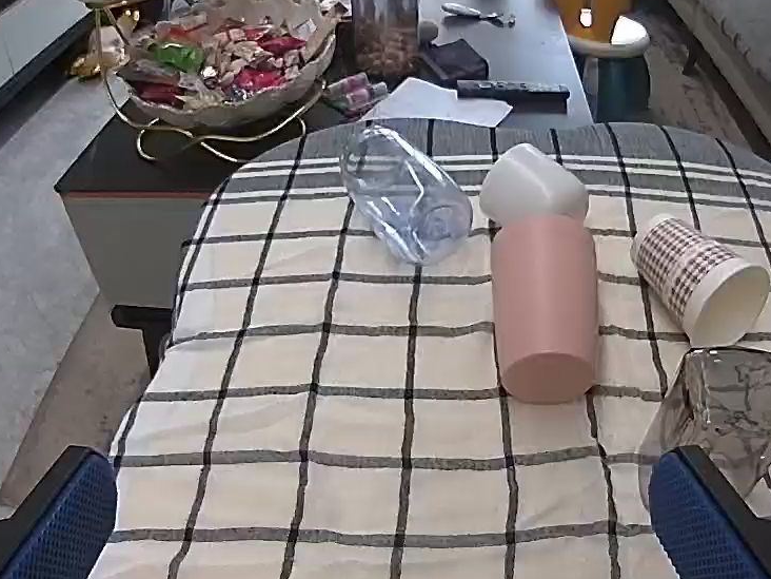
Which side should I shove the pink cup at (545, 277) from, left or right, so it slides out of the frame across the closer side edge?
(a) left (b) right
a

Which way, left or right, should the pink cup at (545, 277) be pushed, as seen from the camera, to bring it to the middle of the picture?
(a) right (b) left
b

If one arm comes in from the left edge of the photo and another from the right, which arm is farther from the white cup at (527, 182), right or left?
(a) right (b) left
b

